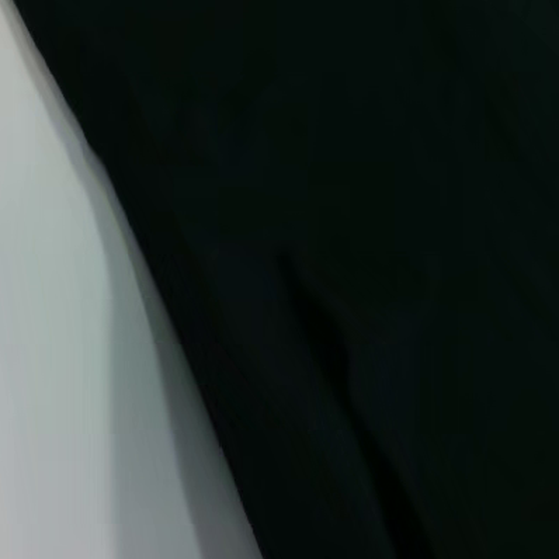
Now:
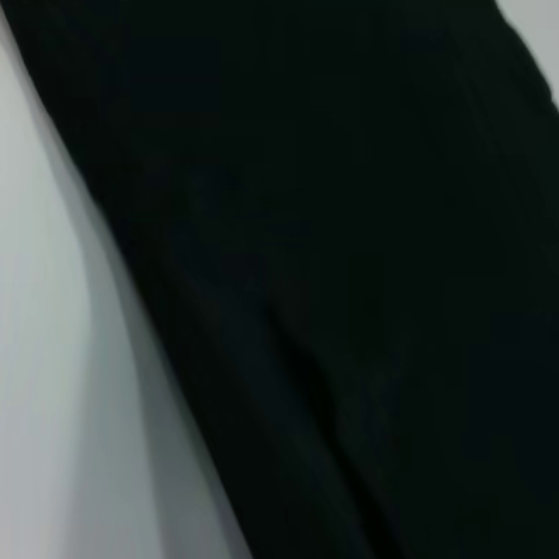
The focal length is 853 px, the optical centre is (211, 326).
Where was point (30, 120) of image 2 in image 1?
[23, 81]
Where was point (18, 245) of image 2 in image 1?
[18, 222]
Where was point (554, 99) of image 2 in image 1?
out of view
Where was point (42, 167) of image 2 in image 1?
[40, 133]
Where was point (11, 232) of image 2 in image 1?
[10, 208]
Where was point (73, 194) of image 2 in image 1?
[75, 160]
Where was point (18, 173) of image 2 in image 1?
[14, 142]
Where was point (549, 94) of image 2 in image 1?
out of view
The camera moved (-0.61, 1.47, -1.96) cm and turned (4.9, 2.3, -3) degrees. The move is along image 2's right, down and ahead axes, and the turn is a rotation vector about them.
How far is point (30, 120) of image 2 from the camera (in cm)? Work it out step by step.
Same point in image 1: (23, 81)
Lens distortion: small
Without the rotation = (23, 81) rotated by (-4.9, -2.3, 3) degrees = (2, 146)
Disparity in x = 2 − 30 = -28 px
Pixels from centre = 2 − 211 = -209 px
Depth = (focal length × move right − pixels from centre × move ahead) ÷ disparity = (853 × (-0.61) − (-209) × (-1.96)) ÷ (-28) = (-520.33 − 409.64) ÷ (-28) = -929.97 ÷ (-28) = 33.2 cm
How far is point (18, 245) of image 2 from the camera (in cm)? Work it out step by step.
Same point in image 1: (18, 222)
Lens distortion: small
Without the rotation = (18, 222) rotated by (-4.9, -2.3, 3) degrees = (-13, 284)
Disparity in y = 284 − 245 = 39 px
Pixels from centre = 284 − 326 = -42 px
Depth = (focal length × move down − pixels from centre × move ahead) ÷ disparity = (853 × 1.47 − (-42) × (-1.96)) ÷ 39 = (1253.91 − 82.32) ÷ 39 = 1171.59 ÷ 39 = 30.0 cm
